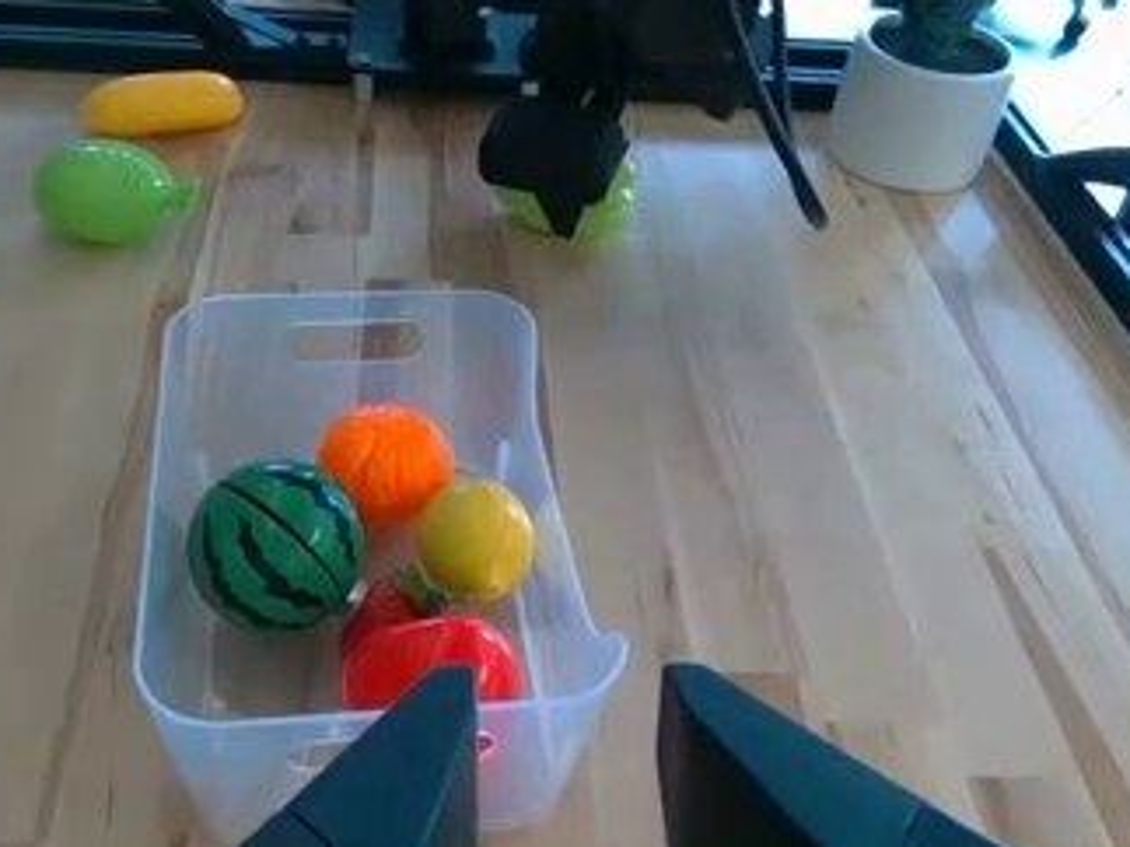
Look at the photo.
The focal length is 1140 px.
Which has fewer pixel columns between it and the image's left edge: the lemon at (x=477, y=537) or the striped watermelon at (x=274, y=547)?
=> the striped watermelon
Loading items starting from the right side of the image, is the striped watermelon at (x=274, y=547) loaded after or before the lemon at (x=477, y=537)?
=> after
